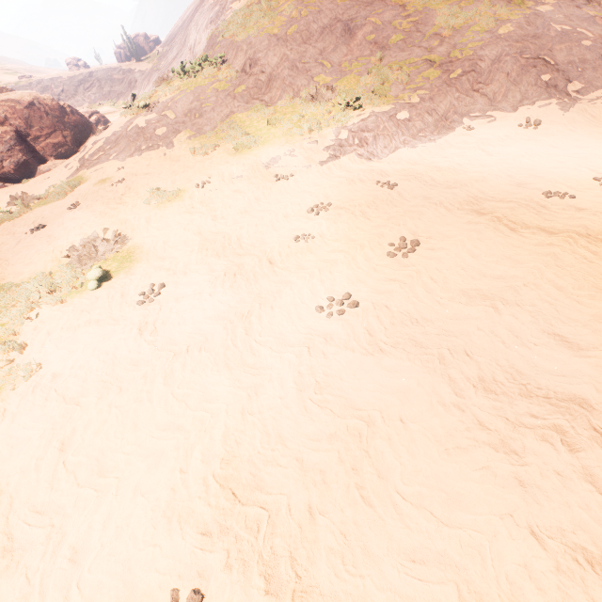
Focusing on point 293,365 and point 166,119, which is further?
point 166,119

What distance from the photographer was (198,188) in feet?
29.7

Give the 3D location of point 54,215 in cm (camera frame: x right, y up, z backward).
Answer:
(-849, 293, -1034)

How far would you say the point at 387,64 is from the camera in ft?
40.1

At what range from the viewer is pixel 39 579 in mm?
2850

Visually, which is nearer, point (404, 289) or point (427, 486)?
point (427, 486)

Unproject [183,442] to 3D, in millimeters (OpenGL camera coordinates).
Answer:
(-1444, -1745, -3711)

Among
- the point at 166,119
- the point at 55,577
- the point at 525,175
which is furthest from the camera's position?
the point at 166,119

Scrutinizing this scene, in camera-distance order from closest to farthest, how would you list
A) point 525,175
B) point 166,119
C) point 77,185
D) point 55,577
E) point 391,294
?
point 55,577 < point 391,294 < point 525,175 < point 77,185 < point 166,119

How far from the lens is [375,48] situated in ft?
41.4

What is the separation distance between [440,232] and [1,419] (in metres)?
8.29

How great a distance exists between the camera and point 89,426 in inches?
159

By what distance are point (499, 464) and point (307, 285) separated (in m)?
3.79

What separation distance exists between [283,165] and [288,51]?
22.2 feet

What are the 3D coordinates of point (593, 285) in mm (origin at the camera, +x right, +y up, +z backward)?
(4666, 248, -4809)

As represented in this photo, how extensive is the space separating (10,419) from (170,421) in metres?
2.49

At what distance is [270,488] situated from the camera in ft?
10.5

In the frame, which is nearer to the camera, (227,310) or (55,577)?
(55,577)

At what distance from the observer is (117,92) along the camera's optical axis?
44125 mm

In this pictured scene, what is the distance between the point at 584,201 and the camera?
6746 millimetres

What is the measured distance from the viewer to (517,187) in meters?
7.65

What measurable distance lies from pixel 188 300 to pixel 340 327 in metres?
3.02

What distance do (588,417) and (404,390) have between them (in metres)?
1.91
